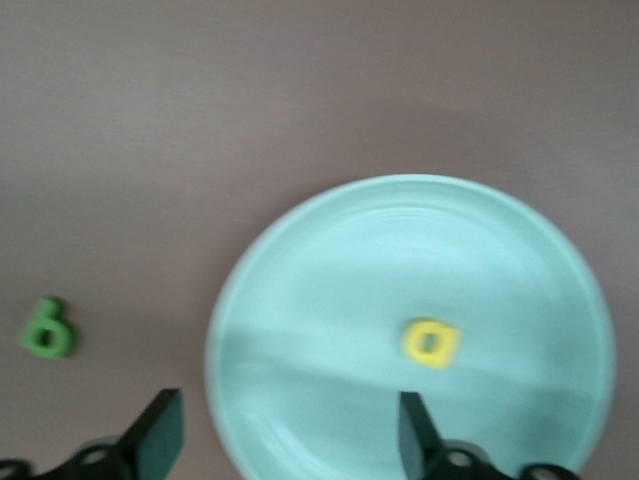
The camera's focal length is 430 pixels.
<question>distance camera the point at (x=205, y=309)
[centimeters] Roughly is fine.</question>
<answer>24 cm</answer>
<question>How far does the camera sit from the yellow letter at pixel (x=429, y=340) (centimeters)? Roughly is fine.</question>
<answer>22 cm</answer>
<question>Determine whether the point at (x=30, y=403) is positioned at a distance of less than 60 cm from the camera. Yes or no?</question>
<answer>yes</answer>
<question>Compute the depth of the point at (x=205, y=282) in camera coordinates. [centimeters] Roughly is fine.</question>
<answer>24 cm</answer>
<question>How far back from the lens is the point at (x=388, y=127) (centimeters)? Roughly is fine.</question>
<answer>22 cm</answer>
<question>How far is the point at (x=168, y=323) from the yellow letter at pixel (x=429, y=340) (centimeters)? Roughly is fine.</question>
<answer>14 cm</answer>
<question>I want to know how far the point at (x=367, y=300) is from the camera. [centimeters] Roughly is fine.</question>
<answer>22 cm</answer>
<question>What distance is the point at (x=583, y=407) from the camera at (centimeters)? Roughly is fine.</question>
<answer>21 cm</answer>
